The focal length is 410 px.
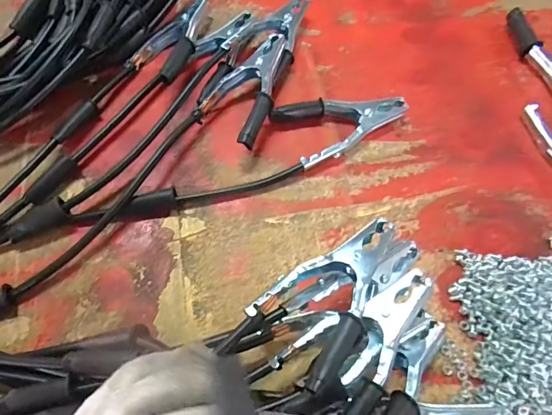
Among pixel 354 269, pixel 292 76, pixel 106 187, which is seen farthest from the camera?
pixel 292 76

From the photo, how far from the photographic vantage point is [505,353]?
365 millimetres

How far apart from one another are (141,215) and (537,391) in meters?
0.380

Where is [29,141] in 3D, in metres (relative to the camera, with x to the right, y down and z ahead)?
(-0.288, -0.077, 0.455)

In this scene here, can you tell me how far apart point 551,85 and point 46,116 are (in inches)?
23.21

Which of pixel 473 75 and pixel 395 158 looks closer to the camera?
pixel 395 158

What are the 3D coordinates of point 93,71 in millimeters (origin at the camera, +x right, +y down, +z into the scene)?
(-227, -168, 492)

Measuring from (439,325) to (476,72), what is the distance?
1.048ft

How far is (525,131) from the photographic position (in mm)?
482

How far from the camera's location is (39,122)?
0.460m

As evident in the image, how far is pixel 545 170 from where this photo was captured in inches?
18.19

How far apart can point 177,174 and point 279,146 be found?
0.383 ft

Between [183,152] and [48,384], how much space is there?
0.259 m

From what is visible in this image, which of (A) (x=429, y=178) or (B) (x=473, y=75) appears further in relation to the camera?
(B) (x=473, y=75)

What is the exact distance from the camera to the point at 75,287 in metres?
0.379

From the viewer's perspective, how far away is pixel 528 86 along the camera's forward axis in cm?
51.1

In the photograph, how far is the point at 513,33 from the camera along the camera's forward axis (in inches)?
21.07

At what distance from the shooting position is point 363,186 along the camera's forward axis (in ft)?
1.454

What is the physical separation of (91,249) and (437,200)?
1.166 ft

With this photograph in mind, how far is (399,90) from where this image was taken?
1.638 ft

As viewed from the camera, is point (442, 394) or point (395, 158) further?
point (395, 158)

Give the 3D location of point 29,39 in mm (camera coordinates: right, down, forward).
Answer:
(-308, -209, 490)

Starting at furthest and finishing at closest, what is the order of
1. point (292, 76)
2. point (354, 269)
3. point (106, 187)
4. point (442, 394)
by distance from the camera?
point (292, 76)
point (106, 187)
point (442, 394)
point (354, 269)
